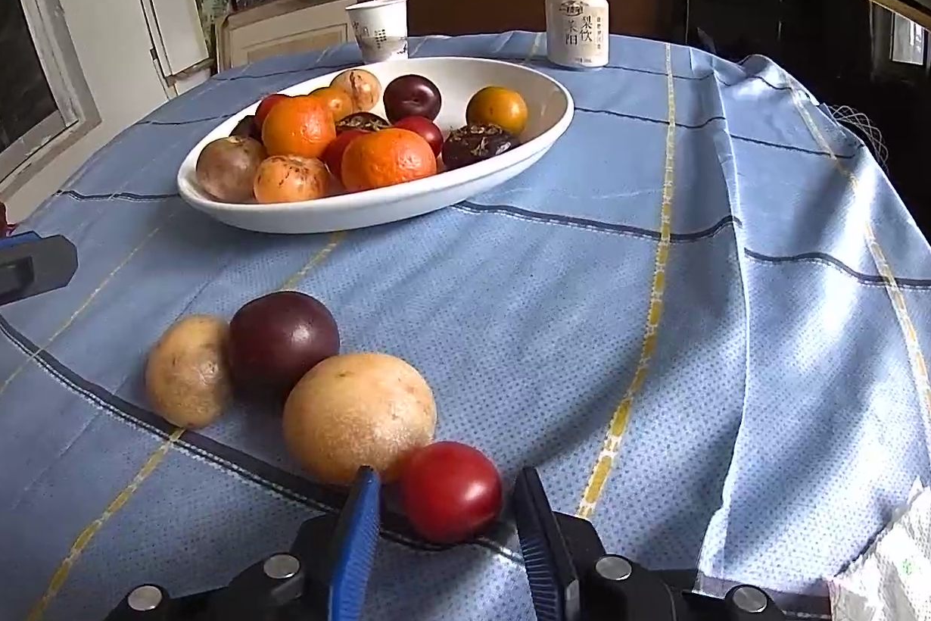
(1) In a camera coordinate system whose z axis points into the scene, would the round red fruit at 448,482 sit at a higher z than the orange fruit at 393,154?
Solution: No.
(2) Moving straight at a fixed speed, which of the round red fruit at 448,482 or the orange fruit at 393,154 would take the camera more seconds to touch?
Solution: The orange fruit.
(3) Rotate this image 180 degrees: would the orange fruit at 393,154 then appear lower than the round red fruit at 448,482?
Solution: Yes.
